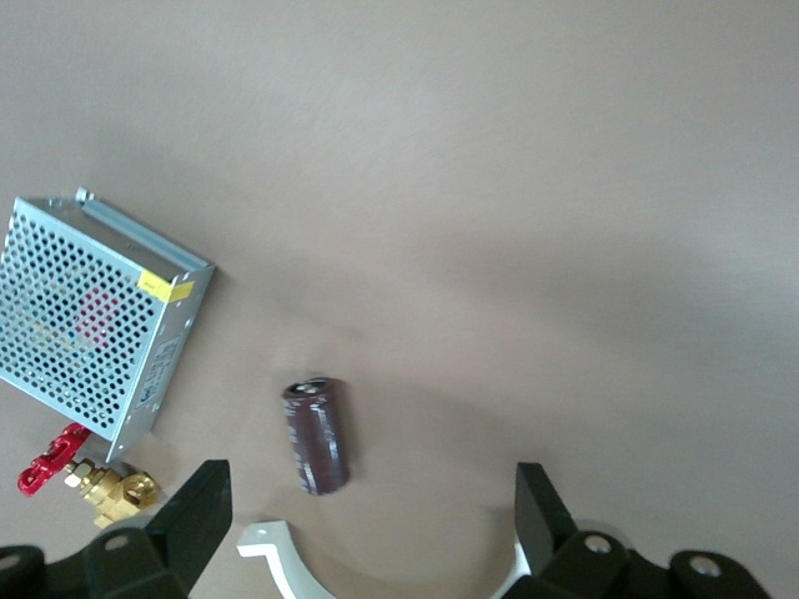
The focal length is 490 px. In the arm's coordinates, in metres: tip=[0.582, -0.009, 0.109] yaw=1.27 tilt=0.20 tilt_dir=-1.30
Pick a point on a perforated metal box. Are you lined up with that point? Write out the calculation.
Perforated metal box: at (101, 318)
Spot straight below the gripper: (419, 373)
Error right in the picture ~ -0.170 m
Error up in the picture ~ 0.037 m
Picture right, in the arm's axes = (cos(yaw), sin(yaw)) = (cos(1.27), sin(1.27)) = (0.296, 0.955)
Picture up, in the arm's axes = (-sin(yaw), cos(yaw)) = (-0.955, 0.296)
Move = error right * picture right + error up * picture up = -0.170 * (0.296, 0.955) + 0.037 * (-0.955, 0.296) = (-0.086, -0.151) m
Goal = tip + move = (0.582, -0.009) + (-0.086, -0.151) = (0.496, -0.160) m
Length of the move = sqrt((-0.086)**2 + (-0.151)**2) = 0.174 m
Lined up (within 0.02 m)? 0.174 >= 0.02, so no
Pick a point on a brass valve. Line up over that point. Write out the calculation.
Brass valve: at (106, 488)
Spot straight below the gripper: (419, 373)
Error right in the picture ~ -0.204 m
Error up in the picture ~ -0.081 m
Picture right, in the arm's axes = (cos(yaw), sin(yaw)) = (cos(1.27), sin(1.27)) = (0.296, 0.955)
Picture up, in the arm's axes = (-sin(yaw), cos(yaw)) = (-0.955, 0.296)
Move = error right * picture right + error up * picture up = -0.204 * (0.296, 0.955) + (-0.081) * (-0.955, 0.296) = (0.017, -0.219) m
Goal = tip + move = (0.582, -0.009) + (0.017, -0.219) = (0.599, -0.228) m
Length of the move = sqrt(0.017**2 + (-0.219)**2) = 0.220 m
Lined up to begin with (within 0.02 m)? 0.220 >= 0.02, so no
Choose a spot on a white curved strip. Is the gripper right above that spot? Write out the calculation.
White curved strip: at (289, 554)
Spot straight below the gripper: (419, 373)
Error right in the picture ~ -0.087 m
Error up in the picture ~ -0.125 m
Picture right, in the arm's axes = (cos(yaw), sin(yaw)) = (cos(1.27), sin(1.27)) = (0.296, 0.955)
Picture up, in the arm's axes = (-sin(yaw), cos(yaw)) = (-0.955, 0.296)
Move = error right * picture right + error up * picture up = -0.087 * (0.296, 0.955) + (-0.125) * (-0.955, 0.296) = (0.094, -0.120) m
Goal = tip + move = (0.582, -0.009) + (0.094, -0.120) = (0.676, -0.129) m
Length of the move = sqrt(0.094**2 + (-0.120)**2) = 0.152 m
Lined up (within 0.02 m)? 0.152 >= 0.02, so no
